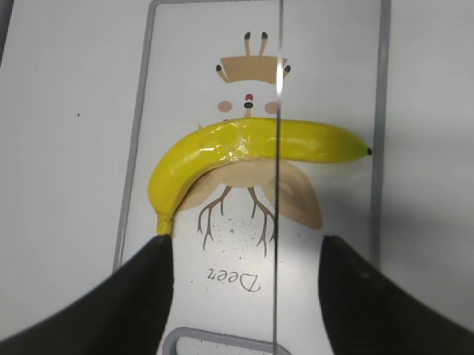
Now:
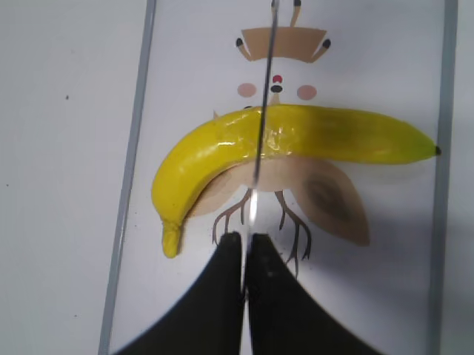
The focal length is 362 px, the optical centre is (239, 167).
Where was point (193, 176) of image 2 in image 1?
[181, 175]
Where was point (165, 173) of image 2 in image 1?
[159, 174]
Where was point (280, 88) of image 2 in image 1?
[251, 104]
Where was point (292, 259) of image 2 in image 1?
[262, 242]
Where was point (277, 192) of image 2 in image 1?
[249, 188]
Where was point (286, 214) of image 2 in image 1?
[257, 205]
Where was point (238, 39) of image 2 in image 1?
[218, 65]
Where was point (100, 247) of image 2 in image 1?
[106, 237]
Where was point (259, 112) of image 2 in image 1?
[233, 124]
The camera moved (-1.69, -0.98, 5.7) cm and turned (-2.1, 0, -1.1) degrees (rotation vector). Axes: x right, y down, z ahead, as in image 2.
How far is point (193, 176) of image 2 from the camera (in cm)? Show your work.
Match in image 1: (181, 175)
Lens distortion: small
With the camera's turn undone = (181, 175) rotated by (2.1, 0, 1.1) degrees = (181, 161)
Disparity in y = 161 - 176 = -15 px
Pixels from centre = 161 - 167 = -6 px
Depth = (focal length × move down - pixels from centre × move ahead) / disparity = (362 × (-0.98) - (-6) × 5.7) / (-15) = (-354.76 - (-34.2)) / (-15) = -320.56 / (-15) = 21.4 cm
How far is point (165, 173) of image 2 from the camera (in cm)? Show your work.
Match in image 1: (159, 174)
Lens distortion: small
With the camera's turn undone = (159, 174) rotated by (2.1, 0, 1.1) degrees = (159, 159)
Disparity in y = 159 - 173 = -14 px
Pixels from centre = 159 - 167 = -8 px
Depth = (focal length × move down - pixels from centre × move ahead) / disparity = (362 × (-0.98) - (-8) × 5.7) / (-14) = (-354.76 - (-45.6)) / (-14) = -309.16 / (-14) = 22.1 cm
